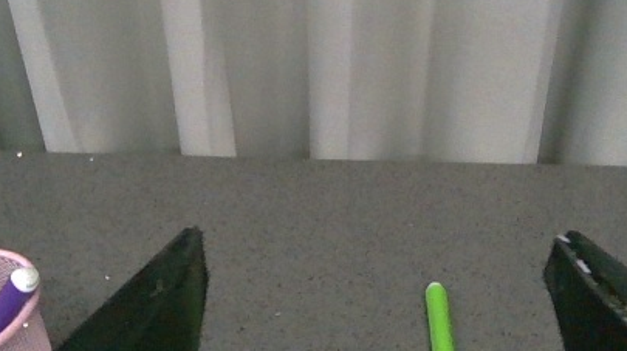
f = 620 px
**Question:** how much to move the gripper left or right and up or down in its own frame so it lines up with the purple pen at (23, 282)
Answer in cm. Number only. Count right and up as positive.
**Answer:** (-16.8, -17.6)

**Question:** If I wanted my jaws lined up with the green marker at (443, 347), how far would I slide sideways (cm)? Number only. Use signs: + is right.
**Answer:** 7.8

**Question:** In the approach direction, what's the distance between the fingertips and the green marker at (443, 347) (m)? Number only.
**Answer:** 0.211

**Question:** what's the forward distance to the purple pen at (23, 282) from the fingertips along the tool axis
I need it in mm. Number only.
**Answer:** 164

